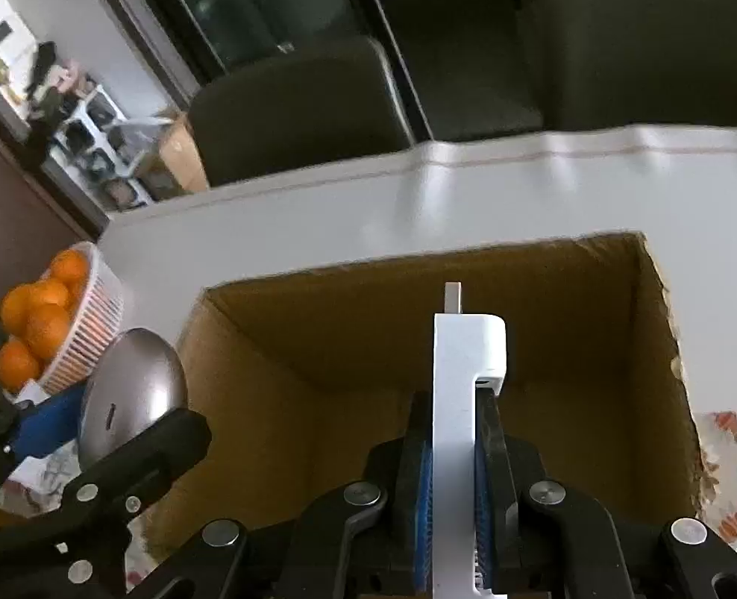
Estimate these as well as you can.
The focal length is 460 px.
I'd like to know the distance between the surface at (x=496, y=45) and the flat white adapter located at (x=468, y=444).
Somewhere around 225 cm.
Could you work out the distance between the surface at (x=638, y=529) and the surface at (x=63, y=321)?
Close to 59 cm.
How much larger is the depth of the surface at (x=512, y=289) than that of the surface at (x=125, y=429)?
8 cm.
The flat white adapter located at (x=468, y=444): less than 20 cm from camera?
yes
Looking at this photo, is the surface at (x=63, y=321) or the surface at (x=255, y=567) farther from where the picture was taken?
Farther: the surface at (x=63, y=321)
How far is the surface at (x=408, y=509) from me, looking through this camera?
8 cm from the camera.
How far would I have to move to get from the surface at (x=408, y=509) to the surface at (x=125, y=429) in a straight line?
~10 cm
